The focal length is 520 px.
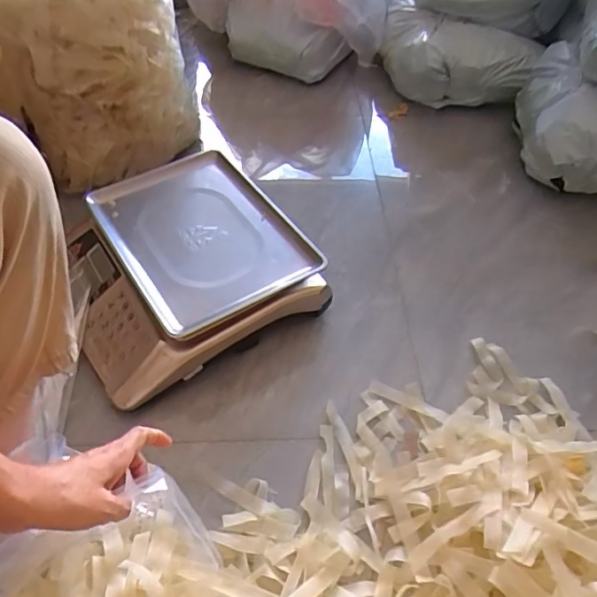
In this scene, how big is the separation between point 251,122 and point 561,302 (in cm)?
91.3

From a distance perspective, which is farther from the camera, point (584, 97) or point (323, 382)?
point (584, 97)

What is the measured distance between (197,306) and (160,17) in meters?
0.512

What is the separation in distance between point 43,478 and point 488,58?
1.034 m

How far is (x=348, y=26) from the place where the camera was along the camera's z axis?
113.0cm

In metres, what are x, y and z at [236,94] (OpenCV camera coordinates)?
(-0.159, -0.520, 1.320)

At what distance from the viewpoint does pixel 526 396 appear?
698 mm

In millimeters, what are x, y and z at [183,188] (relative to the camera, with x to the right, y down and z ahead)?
(-185, -178, 834)

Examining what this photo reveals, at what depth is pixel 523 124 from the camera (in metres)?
0.969

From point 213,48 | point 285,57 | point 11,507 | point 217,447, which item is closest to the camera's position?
point 11,507

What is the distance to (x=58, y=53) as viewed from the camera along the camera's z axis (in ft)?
2.494

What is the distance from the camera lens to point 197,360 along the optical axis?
0.680 meters

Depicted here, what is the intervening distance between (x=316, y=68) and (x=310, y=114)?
0.132 metres

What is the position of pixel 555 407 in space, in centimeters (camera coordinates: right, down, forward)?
(33.9, 14.4, 68.3)

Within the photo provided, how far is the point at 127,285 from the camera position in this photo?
0.729 m

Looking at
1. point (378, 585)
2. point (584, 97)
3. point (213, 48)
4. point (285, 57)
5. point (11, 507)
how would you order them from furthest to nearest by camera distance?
point (213, 48) > point (285, 57) > point (584, 97) > point (378, 585) > point (11, 507)

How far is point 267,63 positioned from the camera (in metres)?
1.222

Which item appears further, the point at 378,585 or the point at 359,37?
the point at 359,37

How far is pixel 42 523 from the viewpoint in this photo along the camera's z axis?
361 millimetres

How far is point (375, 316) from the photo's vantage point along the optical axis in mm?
794

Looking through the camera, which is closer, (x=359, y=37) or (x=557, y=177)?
(x=557, y=177)

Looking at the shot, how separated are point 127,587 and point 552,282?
72.8 cm

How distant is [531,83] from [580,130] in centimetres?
18.3
